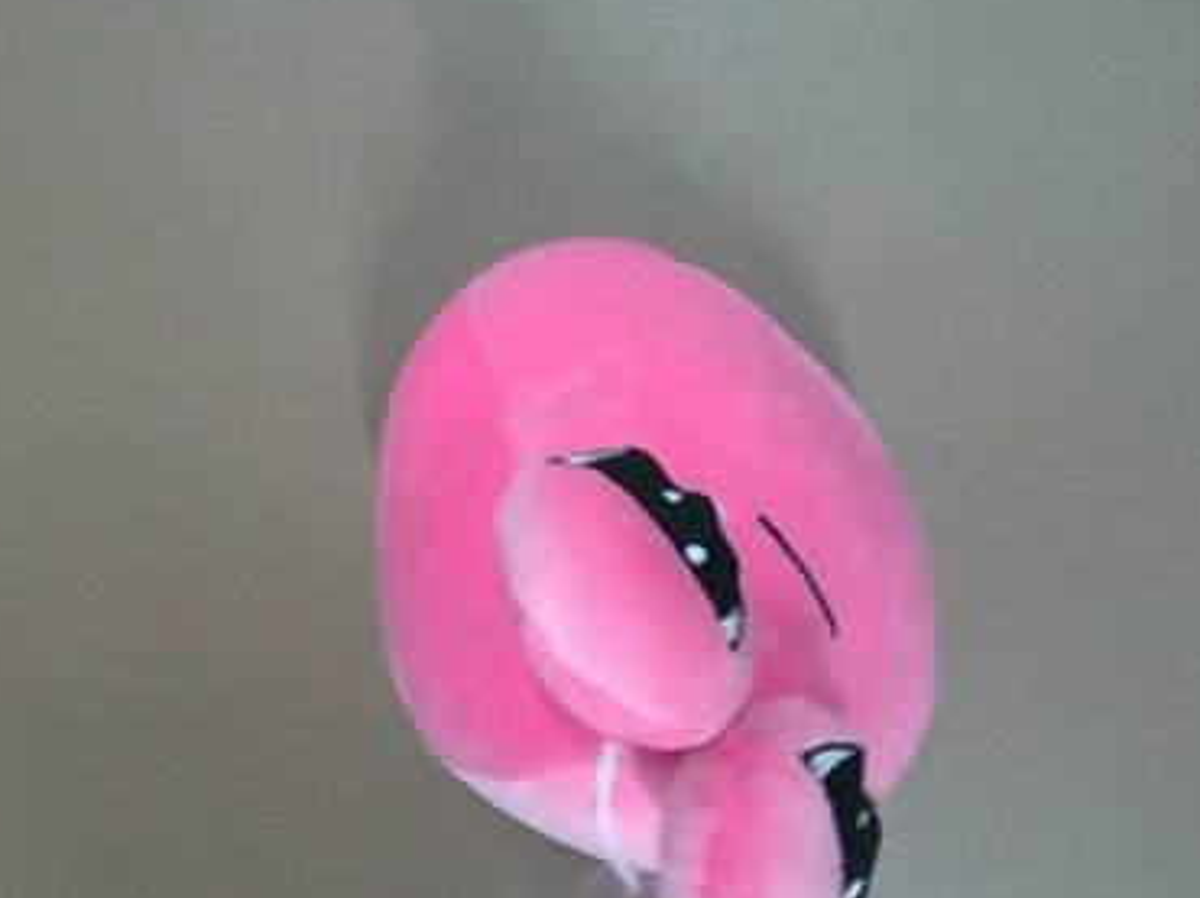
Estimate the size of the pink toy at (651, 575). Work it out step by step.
True size: about 16.8 cm
Opposite edges: (399, 382), (903, 769)
Apparent size = sqrt((903 - 399)^2 + (769 - 382)^2) = 635 px
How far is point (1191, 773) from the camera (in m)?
0.415
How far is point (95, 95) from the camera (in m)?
0.401
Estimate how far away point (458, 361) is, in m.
0.321
